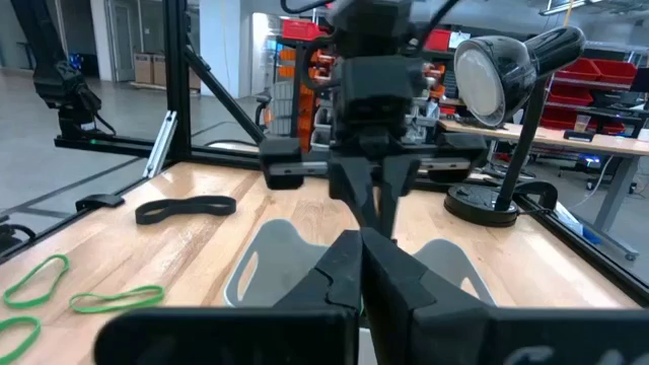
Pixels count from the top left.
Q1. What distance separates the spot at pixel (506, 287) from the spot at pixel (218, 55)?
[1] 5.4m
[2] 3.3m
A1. [1]

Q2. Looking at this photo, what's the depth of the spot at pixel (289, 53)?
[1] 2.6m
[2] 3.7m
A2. [1]

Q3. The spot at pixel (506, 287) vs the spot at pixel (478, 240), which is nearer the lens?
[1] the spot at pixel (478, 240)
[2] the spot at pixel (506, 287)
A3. [2]

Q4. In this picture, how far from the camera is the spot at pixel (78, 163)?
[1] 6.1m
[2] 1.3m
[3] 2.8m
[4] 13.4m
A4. [3]

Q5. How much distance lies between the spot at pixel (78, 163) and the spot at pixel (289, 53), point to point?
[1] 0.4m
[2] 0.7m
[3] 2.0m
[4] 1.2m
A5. [3]

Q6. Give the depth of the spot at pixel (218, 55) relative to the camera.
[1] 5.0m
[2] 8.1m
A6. [1]

